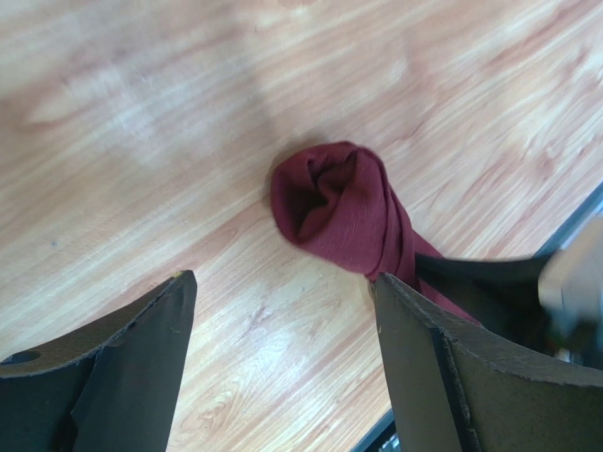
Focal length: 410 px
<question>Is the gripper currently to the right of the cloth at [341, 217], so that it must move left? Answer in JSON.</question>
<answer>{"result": false}</answer>
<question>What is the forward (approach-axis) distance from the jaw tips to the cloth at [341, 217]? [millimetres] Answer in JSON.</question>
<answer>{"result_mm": 60}</answer>
